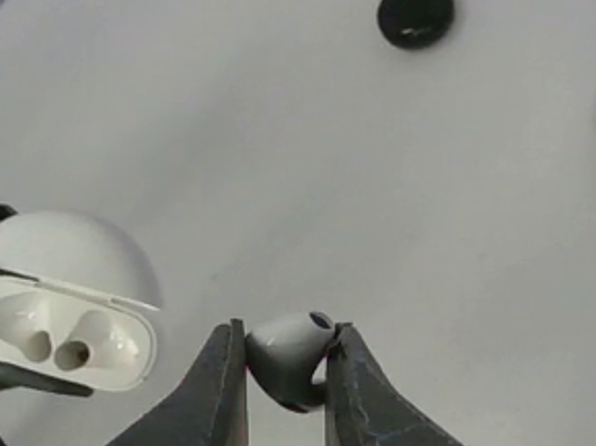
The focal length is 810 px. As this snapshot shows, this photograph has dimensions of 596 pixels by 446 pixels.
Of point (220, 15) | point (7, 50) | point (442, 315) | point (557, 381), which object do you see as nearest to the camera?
point (557, 381)

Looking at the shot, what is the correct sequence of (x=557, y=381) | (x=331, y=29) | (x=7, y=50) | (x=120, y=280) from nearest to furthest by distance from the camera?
(x=120, y=280) → (x=557, y=381) → (x=331, y=29) → (x=7, y=50)

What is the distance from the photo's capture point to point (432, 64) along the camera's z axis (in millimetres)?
500

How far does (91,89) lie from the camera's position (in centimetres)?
61.0

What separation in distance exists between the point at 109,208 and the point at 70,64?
13.9cm

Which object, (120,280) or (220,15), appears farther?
(220,15)

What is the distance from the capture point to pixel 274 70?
1.795ft

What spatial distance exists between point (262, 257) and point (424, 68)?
155 mm

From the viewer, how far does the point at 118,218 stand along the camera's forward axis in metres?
0.554

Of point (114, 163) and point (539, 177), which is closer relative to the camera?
point (539, 177)

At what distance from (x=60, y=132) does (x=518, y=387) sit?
0.384 metres

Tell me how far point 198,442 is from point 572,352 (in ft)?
1.159

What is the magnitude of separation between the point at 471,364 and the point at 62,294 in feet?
0.934

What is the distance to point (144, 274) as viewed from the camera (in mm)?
187

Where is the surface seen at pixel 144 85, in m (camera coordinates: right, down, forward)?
(-0.112, -0.100, 0.589)

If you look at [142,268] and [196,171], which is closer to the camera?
[142,268]

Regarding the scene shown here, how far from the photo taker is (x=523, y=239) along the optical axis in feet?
1.436

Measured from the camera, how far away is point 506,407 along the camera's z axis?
408mm

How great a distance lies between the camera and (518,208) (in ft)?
1.460

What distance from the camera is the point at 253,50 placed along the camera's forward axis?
0.560 meters

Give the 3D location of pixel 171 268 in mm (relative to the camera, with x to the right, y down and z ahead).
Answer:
(-82, 30, 521)

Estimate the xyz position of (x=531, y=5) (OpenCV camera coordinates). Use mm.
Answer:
(141, -132, 489)

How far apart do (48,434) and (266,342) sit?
1.396 ft
